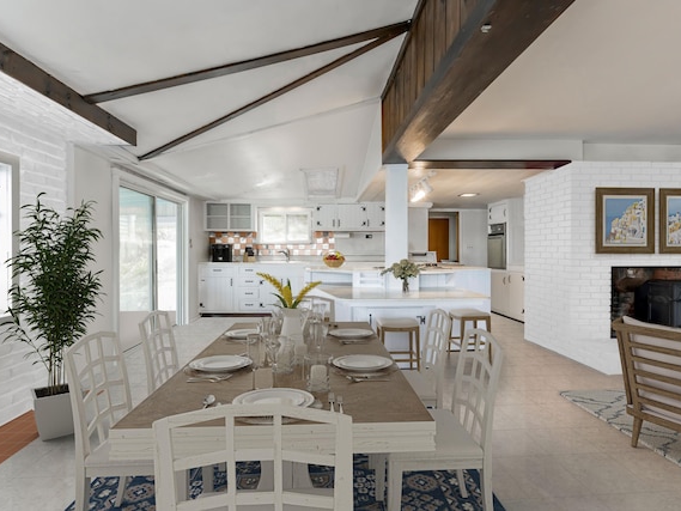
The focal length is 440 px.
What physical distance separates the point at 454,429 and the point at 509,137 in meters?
4.00

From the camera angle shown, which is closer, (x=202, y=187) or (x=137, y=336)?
(x=137, y=336)

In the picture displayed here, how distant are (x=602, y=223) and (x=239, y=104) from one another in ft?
12.9

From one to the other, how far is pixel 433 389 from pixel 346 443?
175 cm

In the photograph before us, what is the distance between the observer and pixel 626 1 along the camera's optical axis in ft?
7.57

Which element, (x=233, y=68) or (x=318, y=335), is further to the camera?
(x=233, y=68)

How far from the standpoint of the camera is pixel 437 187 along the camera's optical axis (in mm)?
6565

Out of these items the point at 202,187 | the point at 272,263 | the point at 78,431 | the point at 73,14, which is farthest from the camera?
the point at 272,263

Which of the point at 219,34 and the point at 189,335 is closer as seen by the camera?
the point at 219,34

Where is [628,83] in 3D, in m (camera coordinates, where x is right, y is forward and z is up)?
(2.27, 3.41, 1.36)

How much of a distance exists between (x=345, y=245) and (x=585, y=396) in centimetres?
557

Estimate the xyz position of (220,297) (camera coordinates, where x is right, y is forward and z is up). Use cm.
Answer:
(-218, 802, -76)

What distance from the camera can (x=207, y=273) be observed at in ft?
26.3

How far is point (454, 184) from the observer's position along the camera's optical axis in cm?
633

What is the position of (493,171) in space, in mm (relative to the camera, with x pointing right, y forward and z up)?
(1897, 5392, 1037)

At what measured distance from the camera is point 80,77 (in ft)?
8.96

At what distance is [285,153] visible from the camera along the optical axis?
226 inches

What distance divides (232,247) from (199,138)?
4.34 meters

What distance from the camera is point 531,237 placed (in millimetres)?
5593

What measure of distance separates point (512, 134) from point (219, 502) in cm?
488

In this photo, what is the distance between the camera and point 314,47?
2.86 meters

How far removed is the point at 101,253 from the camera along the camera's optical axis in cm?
433

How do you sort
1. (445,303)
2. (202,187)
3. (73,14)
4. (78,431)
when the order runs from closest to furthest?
(78,431)
(73,14)
(445,303)
(202,187)
